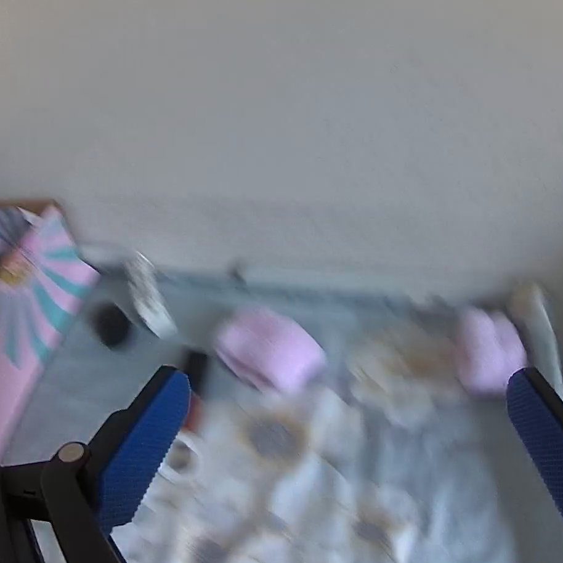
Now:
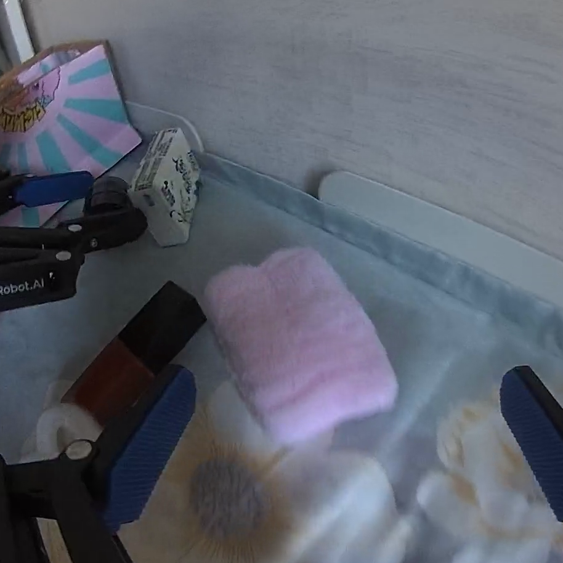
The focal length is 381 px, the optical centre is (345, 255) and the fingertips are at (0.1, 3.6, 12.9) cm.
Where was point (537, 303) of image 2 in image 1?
[373, 297]
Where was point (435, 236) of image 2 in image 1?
[311, 281]
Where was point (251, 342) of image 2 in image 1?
[256, 355]
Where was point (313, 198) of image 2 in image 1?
[237, 280]
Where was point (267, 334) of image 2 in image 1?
[262, 349]
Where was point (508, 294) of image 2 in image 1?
[357, 297]
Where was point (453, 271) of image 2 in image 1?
[325, 296]
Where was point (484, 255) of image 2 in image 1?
[338, 283]
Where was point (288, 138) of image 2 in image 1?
[211, 250]
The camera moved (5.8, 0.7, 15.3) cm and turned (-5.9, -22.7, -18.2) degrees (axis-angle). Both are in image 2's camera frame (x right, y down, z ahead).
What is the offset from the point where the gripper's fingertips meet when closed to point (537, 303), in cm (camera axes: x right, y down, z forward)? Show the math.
Match in image 1: (373, 297)
Lens distortion: too large to triangulate
Depth by eye ≈ 15.6 cm
Right of the camera ≈ 8.7 cm
Down from the camera ≈ 2.2 cm
Offset = (right, down, depth) - fingertips = (8.7, 2.2, 15.6) - (0.1, 3.6, 12.9) = (8.6, -1.4, 2.7) cm
If I closed now, would that point be between the fingertips? no
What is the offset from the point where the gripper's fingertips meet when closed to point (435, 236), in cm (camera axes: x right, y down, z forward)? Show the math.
Match in image 1: (311, 281)
Lens distortion: too large to triangulate
Depth by eye ≈ 17.4 cm
Right of the camera = (x - centre x) · depth / focal length = (435 - 345) · 17.4 / 381 = 4.1 cm
Down from the camera = (y - centre y) · depth / focal length = (236 - 255) · 17.4 / 381 = -0.9 cm
Offset = (right, down, depth) - fingertips = (4.1, -0.9, 17.4) - (0.1, 3.6, 12.9) = (4.0, -4.5, 4.5) cm
If I closed now, would that point be between the fingertips? no
